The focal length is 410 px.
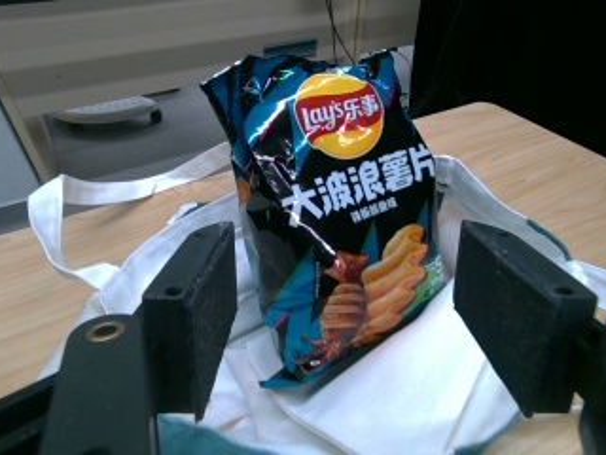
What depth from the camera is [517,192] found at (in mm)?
466

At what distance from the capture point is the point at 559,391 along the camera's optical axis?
72mm

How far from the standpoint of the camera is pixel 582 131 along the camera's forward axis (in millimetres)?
1308

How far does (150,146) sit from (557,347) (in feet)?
5.86

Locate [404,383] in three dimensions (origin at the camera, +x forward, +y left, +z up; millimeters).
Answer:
(234, -58, -89)

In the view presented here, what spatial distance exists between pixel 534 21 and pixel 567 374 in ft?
5.18

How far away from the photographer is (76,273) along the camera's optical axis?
0.25 meters

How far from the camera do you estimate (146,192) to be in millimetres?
444

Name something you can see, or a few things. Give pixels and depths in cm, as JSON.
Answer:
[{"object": "chip bag", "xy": [338, 211], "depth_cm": 23.8}, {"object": "white tote bag", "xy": [394, 389], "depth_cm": 23.3}]

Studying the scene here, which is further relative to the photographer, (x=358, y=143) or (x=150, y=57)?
(x=150, y=57)

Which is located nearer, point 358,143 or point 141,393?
point 141,393

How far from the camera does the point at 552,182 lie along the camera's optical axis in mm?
482

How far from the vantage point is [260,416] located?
25.5 centimetres

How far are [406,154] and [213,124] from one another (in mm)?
1693

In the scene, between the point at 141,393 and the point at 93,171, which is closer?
the point at 141,393

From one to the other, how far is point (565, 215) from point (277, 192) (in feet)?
1.19

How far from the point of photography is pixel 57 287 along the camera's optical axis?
1.154 ft

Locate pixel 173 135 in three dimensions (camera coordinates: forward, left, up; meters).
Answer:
(1.760, 0.556, 0.394)
